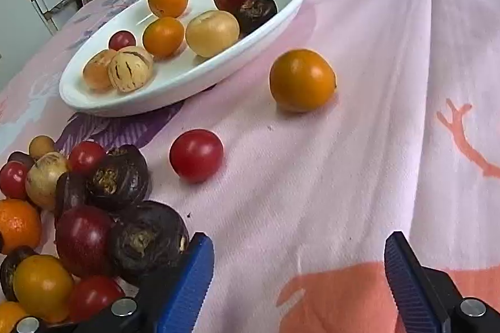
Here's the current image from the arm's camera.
Distance of the dark purple-brown fruit at pixel [148, 238] relative to the red tomato at pixel [195, 154]?
1: 2 inches 2: 4 inches

1: 2 inches

How far from the camera would you say the red tomato at pixel [195, 154] is?
1: 3 inches 2: 15 inches 3: 1 inch 4: 7 inches

4: 7 inches

Could a parallel gripper set to 3 inches close around the red tomato at pixel [195, 154]?
1: No 2: Yes

2: Yes

How far off is the dark purple-brown fruit at pixel [148, 238] from whoever took this picture?
1: 11 inches 2: 6 inches

2: 6 inches

